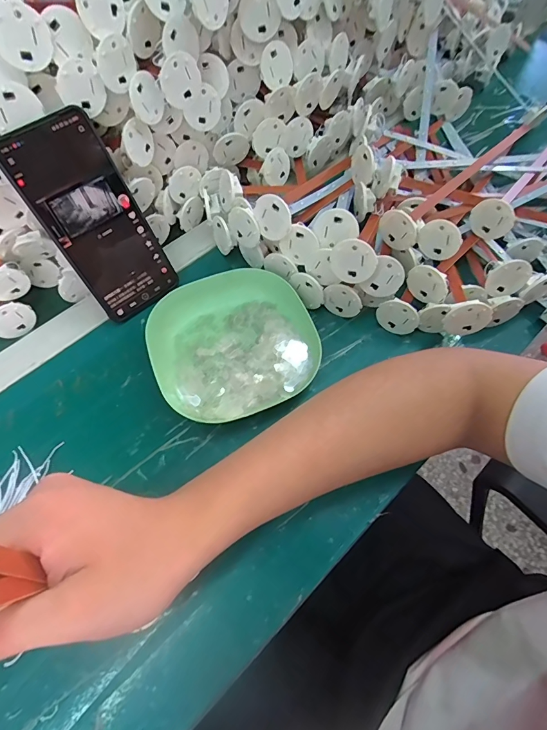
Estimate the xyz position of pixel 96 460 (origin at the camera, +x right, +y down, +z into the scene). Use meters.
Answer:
(-0.146, 0.079, 0.323)

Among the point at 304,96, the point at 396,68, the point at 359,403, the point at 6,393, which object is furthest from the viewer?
the point at 396,68

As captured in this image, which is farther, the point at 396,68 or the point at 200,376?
the point at 396,68

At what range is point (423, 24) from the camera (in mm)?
448

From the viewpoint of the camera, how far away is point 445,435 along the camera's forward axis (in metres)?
0.268

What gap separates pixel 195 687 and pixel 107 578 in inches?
5.79

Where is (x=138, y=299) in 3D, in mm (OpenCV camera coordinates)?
(-131, -64, 380)

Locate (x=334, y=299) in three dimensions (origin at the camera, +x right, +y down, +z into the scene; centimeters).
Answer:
(5.8, -6.2, 37.3)

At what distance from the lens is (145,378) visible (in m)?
0.355

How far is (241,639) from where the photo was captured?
26.9 cm

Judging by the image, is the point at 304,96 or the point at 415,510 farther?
the point at 415,510

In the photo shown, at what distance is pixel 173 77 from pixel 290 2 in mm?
131

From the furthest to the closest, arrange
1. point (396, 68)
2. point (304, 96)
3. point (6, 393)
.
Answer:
point (396, 68) → point (304, 96) → point (6, 393)

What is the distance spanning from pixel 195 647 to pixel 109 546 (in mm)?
144

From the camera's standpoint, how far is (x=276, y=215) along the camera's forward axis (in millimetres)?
343

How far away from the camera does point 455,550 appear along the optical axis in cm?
46.3

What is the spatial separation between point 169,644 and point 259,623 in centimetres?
6.3

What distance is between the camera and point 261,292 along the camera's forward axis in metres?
0.382

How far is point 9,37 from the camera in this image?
27.3 centimetres

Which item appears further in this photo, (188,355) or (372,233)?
(372,233)

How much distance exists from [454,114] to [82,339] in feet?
1.680

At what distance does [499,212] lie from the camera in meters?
0.365

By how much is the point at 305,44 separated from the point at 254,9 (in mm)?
66
